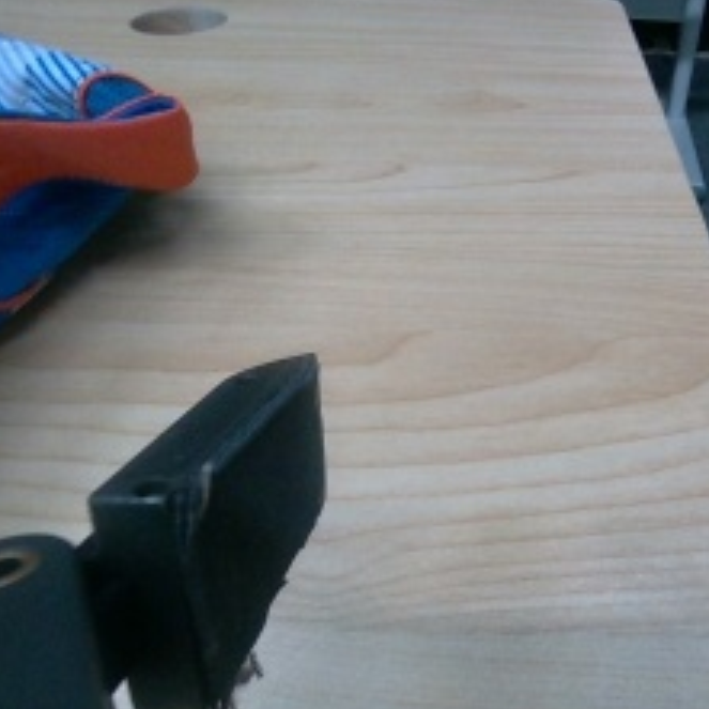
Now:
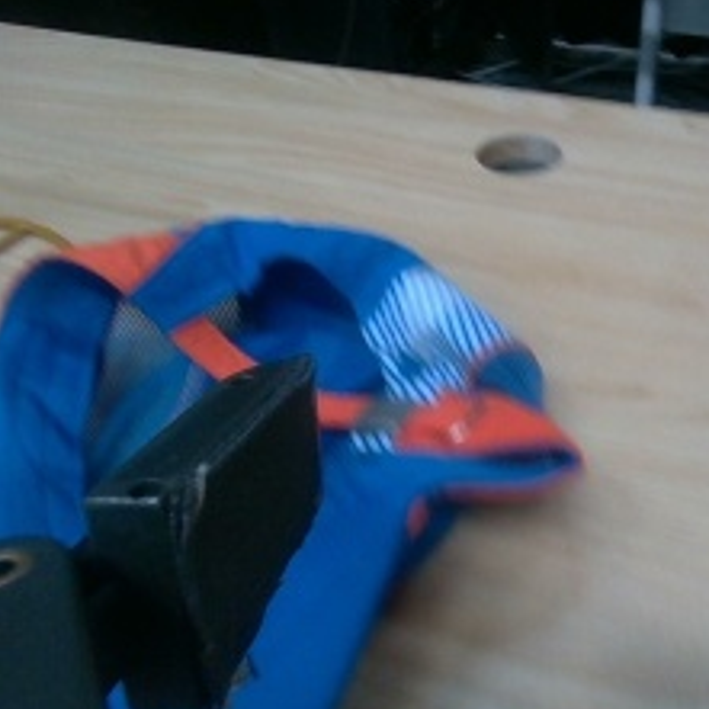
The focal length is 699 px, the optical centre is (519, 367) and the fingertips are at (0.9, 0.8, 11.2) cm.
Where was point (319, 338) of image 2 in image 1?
out of view
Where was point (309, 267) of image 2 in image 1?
out of view
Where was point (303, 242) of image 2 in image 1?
out of view
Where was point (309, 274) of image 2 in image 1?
out of view
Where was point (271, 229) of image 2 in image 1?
out of view
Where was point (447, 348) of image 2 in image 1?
[45, 91]
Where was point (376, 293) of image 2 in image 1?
out of view
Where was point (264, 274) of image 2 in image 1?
out of view
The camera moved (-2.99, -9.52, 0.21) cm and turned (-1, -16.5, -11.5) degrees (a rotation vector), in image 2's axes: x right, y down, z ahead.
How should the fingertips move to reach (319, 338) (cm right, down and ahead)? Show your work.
Same point in image 1: out of view, so can't triangulate
Depth by eye ≈ 26.3 cm
Right of the camera = (x - centre x) × depth / focal length = (319 - 519) × 26.3 / 699 = -7.5 cm
Down from the camera = (y - centre y) × depth / focal length = (338 - 367) × 26.3 / 699 = -1.1 cm
Offset = (right, down, depth) - fingertips = (-7.5, -1.1, 26.3) - (0.9, 0.8, 11.2) = (-8.4, -1.9, 15.1) cm
Would the fingertips close on that exact spot? no
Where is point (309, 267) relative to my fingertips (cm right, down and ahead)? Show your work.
Same point in image 1: out of view, so can't triangulate
Depth by eye ≈ 25.3 cm
Right of the camera = (x - centre x) × depth / focal length = (309 - 519) × 25.3 / 699 = -7.6 cm
Down from the camera = (y - centre y) × depth / focal length = (267 - 367) × 25.3 / 699 = -3.6 cm
Offset = (right, down, depth) - fingertips = (-7.6, -3.6, 25.3) - (0.9, 0.8, 11.2) = (-8.5, -4.4, 14.1) cm
Would the fingertips close on that exact spot? no
